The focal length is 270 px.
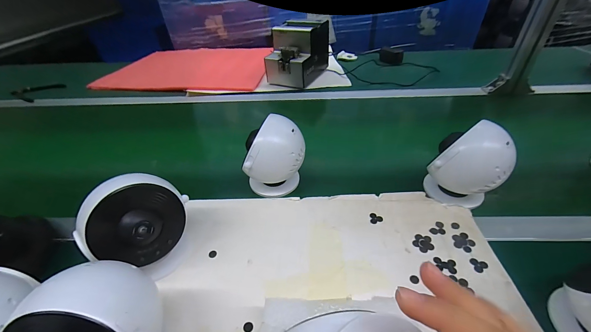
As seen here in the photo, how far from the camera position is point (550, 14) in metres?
0.576

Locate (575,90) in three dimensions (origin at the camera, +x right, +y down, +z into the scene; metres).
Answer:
(0.832, -0.225, 0.789)

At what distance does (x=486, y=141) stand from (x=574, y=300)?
184 mm

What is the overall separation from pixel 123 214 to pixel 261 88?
57.4 cm

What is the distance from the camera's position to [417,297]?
0.424ft

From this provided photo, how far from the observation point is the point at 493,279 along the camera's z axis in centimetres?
31.0

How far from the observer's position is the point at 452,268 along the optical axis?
1.071 feet

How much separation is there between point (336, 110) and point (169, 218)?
3.408ft

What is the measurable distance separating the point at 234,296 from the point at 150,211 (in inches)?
5.46

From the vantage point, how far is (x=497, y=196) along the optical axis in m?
0.579

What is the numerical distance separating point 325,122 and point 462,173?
931mm

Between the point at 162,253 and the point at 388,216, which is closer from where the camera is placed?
the point at 162,253

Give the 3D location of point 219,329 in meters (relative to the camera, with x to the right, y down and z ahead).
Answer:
(-0.082, 0.176, 0.285)

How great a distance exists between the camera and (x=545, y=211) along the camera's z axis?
518 mm

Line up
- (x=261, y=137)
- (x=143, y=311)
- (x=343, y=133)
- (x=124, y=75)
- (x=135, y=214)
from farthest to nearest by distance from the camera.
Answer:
1. (x=343, y=133)
2. (x=124, y=75)
3. (x=261, y=137)
4. (x=135, y=214)
5. (x=143, y=311)

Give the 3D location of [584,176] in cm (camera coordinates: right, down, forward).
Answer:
(52.2, 2.0, 47.9)

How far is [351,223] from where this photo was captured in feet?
1.261

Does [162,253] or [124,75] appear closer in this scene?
[162,253]

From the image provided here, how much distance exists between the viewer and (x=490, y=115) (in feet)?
2.690

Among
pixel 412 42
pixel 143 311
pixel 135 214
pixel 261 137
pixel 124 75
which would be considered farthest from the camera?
pixel 412 42

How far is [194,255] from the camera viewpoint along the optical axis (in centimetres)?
35.2

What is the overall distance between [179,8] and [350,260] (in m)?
1.100

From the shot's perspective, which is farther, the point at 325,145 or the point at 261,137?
the point at 325,145
